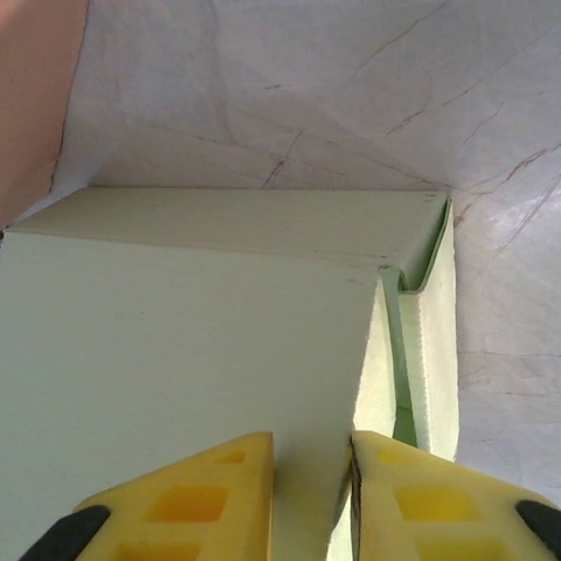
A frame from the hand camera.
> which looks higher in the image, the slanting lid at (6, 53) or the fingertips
the slanting lid at (6, 53)
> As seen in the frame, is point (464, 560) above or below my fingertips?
below
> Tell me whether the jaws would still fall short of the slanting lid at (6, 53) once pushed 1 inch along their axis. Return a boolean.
true
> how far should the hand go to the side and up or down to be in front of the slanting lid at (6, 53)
left: 3.0 inches / up: 2.9 inches
